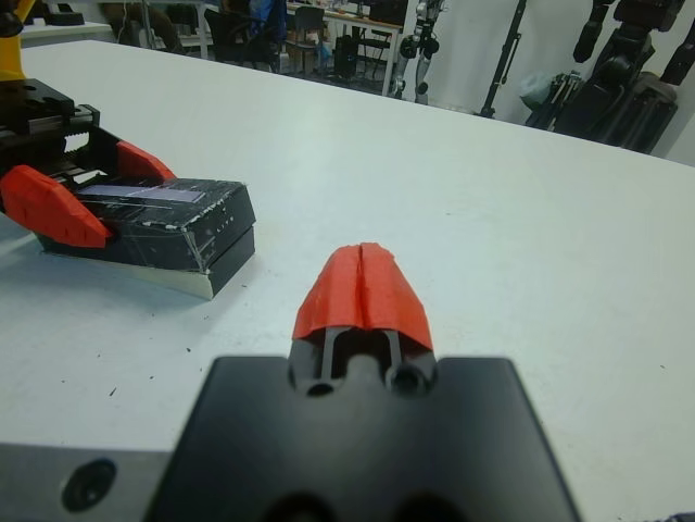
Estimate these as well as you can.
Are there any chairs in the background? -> Yes, there are chairs in the background beyond the table.
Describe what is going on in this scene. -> A robot gripper points out over a white table, while a second gripper on the left holds a worn, dark box-shaped object. Behind the table is a room with desks, chairs and some robotic equipment.
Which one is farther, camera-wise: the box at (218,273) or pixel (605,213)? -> pixel (605,213)
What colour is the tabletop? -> The tabletop is white.
